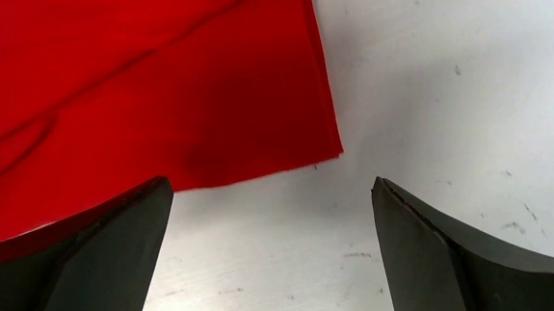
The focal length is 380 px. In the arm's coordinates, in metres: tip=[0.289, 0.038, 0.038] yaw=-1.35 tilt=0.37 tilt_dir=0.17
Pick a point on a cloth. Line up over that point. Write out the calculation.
Cloth: at (150, 45)
Going straight down, the gripper lands at: (272, 152)
Gap right in the picture ~ -0.047 m
Gap up in the picture ~ 0.050 m
Picture right, in the arm's axes = (cos(yaw), sin(yaw)) = (cos(-1.35), sin(-1.35)) = (0.219, -0.976)
Picture up, in the arm's axes = (-sin(yaw), cos(yaw)) = (0.976, 0.219)
Move = gap right * picture right + gap up * picture up = -0.047 * (0.219, -0.976) + 0.050 * (0.976, 0.219) = (0.039, 0.057) m
New position = tip + move = (0.289, 0.038) + (0.039, 0.057) = (0.328, 0.095) m
Distance to move = sqrt(0.039**2 + 0.057**2) = 0.069 m
Lined up already (within 0.02 m)? 0.069 >= 0.02, so no
